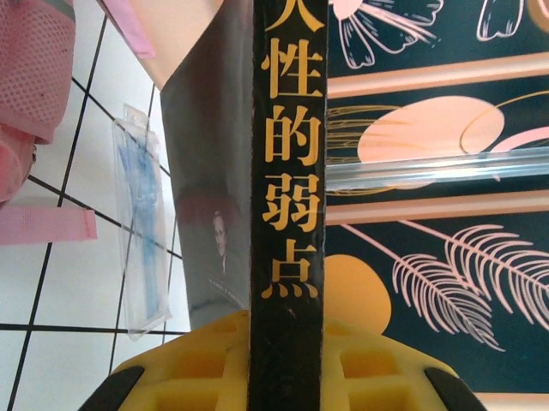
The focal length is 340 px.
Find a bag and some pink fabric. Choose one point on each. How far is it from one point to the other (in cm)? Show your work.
Bag: pixel (37, 27), depth ≈ 19.6 cm
Pink fabric: pixel (23, 224), depth ≈ 23.0 cm
Gap across the image ≈ 12.1 cm
Depth gap = 23.0 − 19.6 = 3.4 cm
Total distance = √(gap across the image² + depth gap²) = √(12.1² + 3.4²) = 12.6 cm
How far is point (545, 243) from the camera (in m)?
0.629
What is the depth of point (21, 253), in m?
0.228
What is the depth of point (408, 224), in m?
0.685
